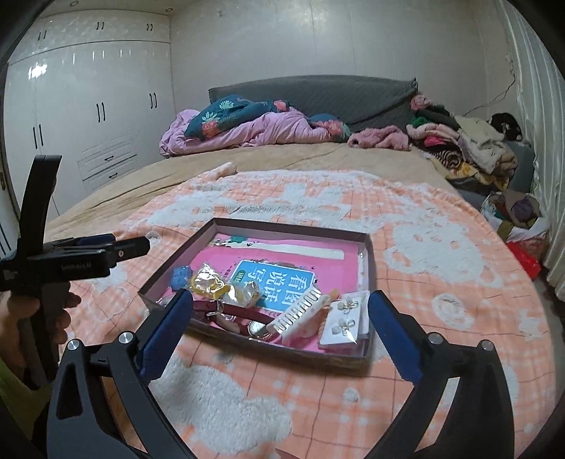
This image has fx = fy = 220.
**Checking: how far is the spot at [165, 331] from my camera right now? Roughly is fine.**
Around 3in.

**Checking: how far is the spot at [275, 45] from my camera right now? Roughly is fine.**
Around 65in.

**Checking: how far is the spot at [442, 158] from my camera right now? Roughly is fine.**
Around 44in.

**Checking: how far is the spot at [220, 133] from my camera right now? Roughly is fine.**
Around 57in.

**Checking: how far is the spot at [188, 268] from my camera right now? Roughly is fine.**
Around 12in.

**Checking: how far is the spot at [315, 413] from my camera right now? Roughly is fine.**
Around 6in.

